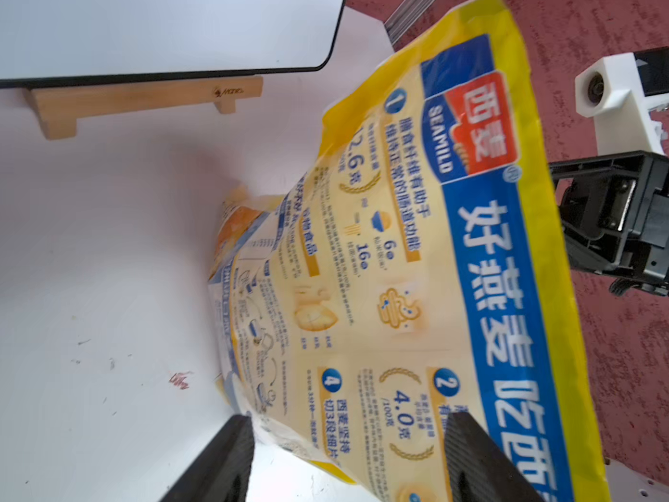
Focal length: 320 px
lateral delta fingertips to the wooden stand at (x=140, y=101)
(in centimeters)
left 17.0
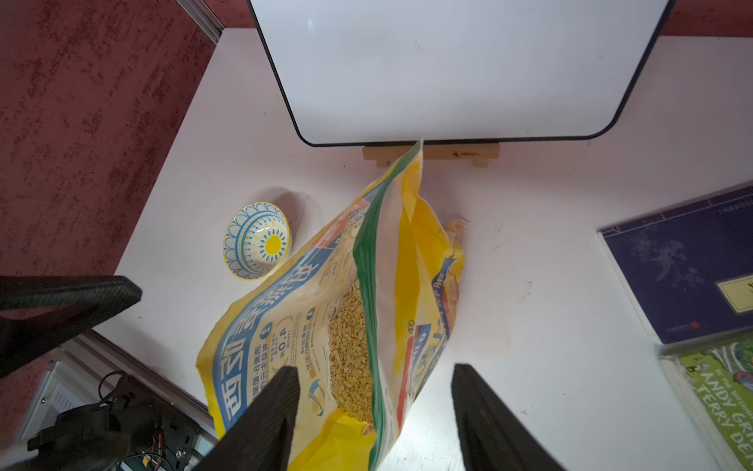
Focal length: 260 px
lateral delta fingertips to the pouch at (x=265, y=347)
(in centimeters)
left 7.8
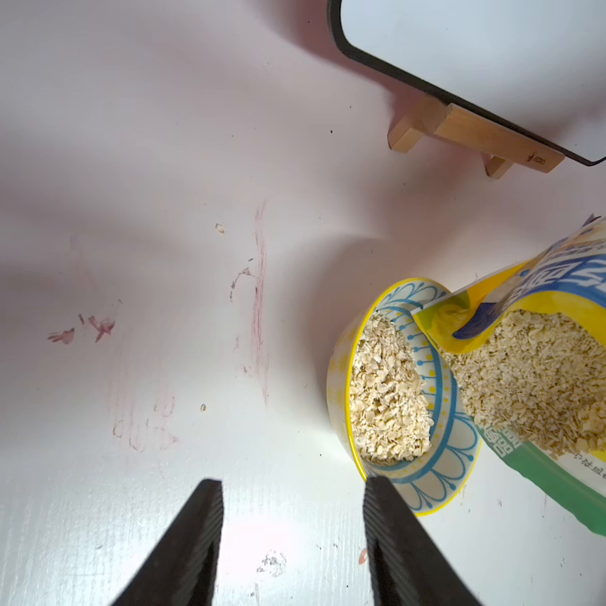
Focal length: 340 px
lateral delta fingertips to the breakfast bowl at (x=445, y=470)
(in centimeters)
right 8.8
